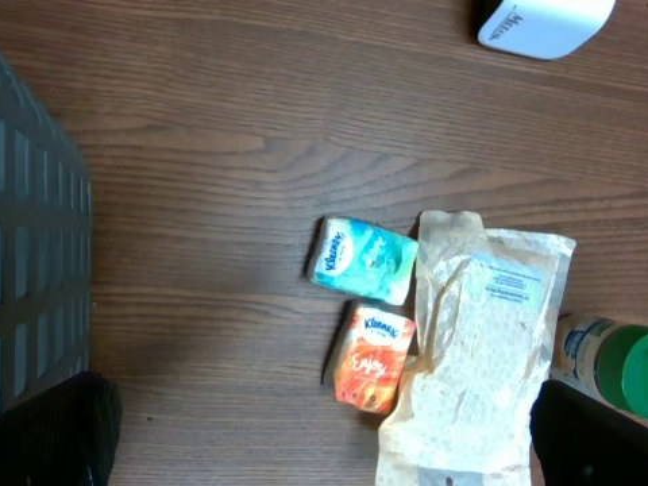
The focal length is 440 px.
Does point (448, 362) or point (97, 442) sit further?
point (448, 362)

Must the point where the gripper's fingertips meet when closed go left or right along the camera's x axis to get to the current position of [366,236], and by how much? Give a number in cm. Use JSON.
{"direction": "right", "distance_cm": 3.3}

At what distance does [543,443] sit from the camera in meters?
0.092

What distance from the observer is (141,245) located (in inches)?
12.78

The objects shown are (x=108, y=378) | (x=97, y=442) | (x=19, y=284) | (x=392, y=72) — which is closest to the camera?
(x=97, y=442)

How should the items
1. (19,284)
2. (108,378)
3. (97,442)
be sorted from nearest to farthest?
1. (97,442)
2. (19,284)
3. (108,378)

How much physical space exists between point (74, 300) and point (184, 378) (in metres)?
0.115

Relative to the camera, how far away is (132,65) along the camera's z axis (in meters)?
0.323

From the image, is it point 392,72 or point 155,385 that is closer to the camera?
point 155,385

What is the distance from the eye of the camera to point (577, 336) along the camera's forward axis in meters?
0.360

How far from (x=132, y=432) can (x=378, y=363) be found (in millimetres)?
191

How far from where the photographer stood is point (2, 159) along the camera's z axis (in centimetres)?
14.1

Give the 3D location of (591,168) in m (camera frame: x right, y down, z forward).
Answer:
(0.248, -0.069, 0.404)

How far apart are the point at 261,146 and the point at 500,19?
213 mm

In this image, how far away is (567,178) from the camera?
399 mm

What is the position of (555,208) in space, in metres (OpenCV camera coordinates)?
(0.210, -0.031, 0.396)

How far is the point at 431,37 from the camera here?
37.2 cm

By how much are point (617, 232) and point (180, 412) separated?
41.7 cm

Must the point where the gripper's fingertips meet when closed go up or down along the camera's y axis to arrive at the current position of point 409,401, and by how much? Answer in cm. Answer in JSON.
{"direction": "down", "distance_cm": 8.6}

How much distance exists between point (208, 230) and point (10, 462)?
275mm

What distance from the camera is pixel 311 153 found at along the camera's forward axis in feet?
1.151

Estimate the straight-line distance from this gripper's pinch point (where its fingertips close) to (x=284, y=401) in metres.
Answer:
0.269

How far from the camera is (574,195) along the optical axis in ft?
1.313

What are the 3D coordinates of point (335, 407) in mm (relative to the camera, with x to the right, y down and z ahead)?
(9, 133, 355)

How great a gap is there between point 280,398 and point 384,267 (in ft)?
0.434

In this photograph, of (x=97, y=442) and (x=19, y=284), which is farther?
(x=19, y=284)

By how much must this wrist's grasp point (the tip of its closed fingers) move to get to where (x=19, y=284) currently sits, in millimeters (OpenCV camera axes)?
(-110, -19, 63)
